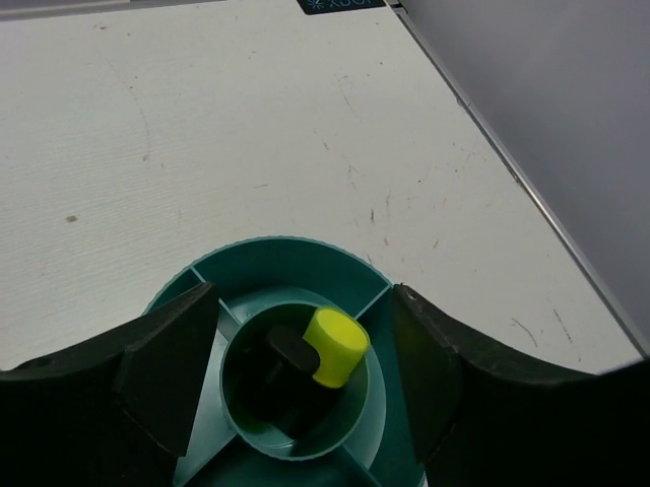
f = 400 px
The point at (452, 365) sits 81 millimeters from the camera.
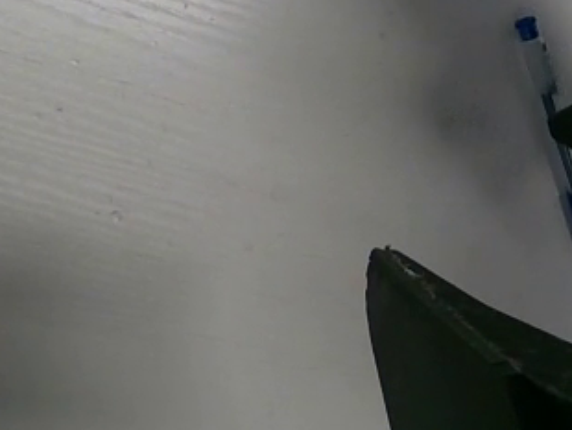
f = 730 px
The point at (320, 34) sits 275 millimeters from the camera.
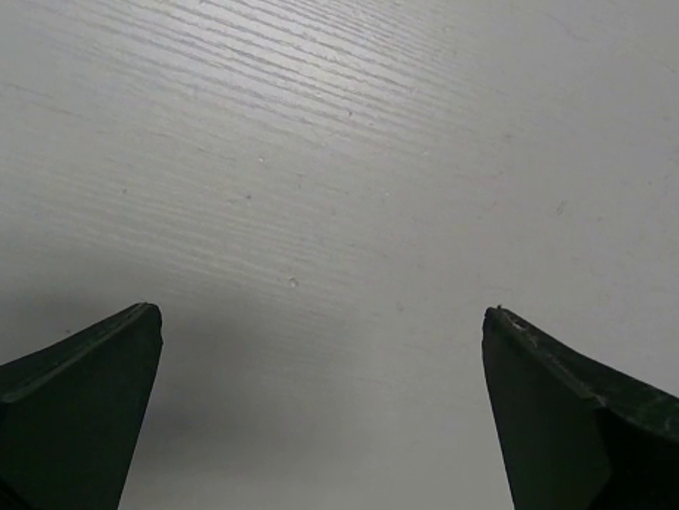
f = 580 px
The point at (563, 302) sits 307 millimeters from the camera.
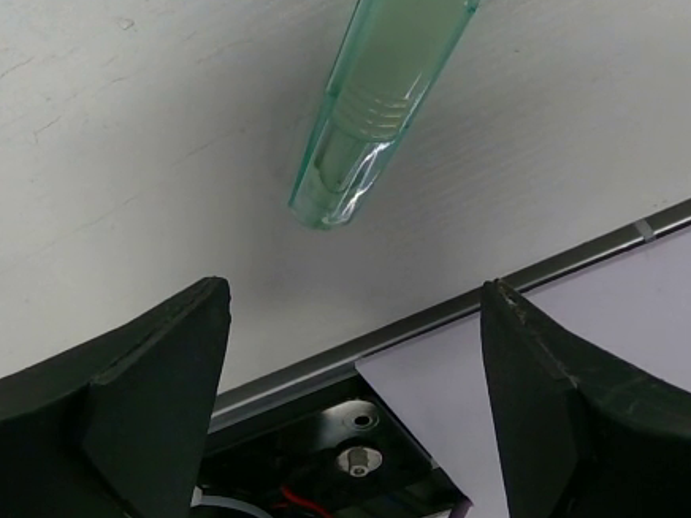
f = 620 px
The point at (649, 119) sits 179 millimeters from the camera.
